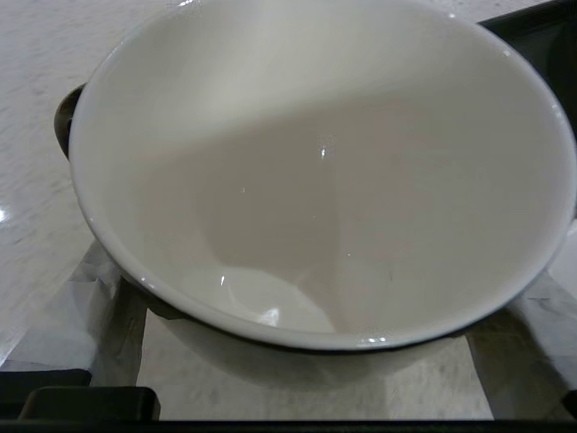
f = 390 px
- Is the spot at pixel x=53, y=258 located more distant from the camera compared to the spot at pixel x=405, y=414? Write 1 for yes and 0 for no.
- 1
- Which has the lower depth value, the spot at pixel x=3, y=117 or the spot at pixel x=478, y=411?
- The spot at pixel x=478, y=411
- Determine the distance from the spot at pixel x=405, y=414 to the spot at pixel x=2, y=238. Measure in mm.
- 209 millimetres
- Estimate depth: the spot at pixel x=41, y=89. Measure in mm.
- 238 millimetres
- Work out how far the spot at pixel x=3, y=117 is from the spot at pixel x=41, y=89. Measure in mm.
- 29 millimetres
